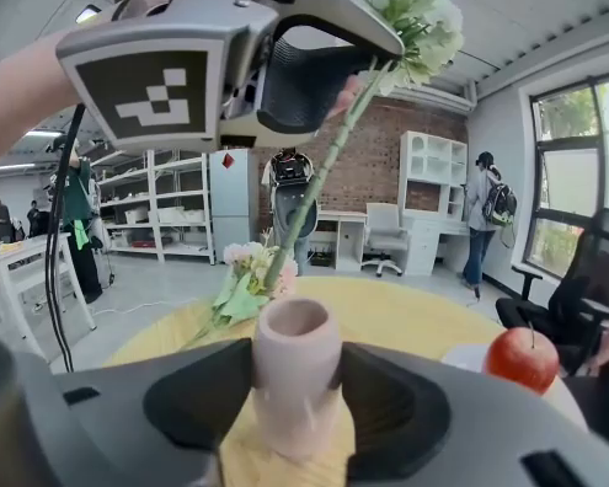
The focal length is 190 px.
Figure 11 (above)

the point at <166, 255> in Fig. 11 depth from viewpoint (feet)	9
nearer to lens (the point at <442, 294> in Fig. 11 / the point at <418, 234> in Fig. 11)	point at <442, 294> in Fig. 11
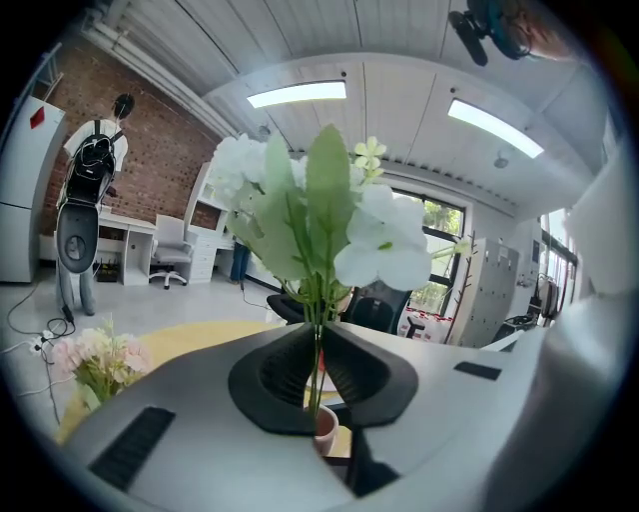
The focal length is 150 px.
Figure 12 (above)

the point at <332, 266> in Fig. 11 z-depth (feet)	8
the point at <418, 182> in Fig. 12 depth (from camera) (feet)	7
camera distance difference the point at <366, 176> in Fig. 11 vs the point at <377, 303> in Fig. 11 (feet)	7
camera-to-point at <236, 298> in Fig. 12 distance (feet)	6
